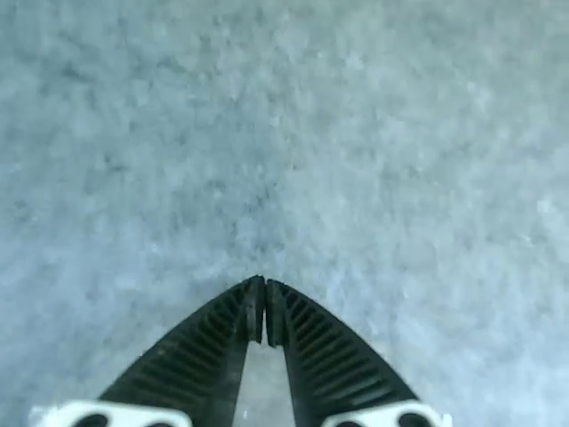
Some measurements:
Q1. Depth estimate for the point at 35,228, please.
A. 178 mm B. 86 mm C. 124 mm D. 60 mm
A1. C

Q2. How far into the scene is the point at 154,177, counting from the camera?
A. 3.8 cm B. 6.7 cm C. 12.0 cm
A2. C

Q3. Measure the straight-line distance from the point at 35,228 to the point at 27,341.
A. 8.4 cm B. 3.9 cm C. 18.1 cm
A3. B

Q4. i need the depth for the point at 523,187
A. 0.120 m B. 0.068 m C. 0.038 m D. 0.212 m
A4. A

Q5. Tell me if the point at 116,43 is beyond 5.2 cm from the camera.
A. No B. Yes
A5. B

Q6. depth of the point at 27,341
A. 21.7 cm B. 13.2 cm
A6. B

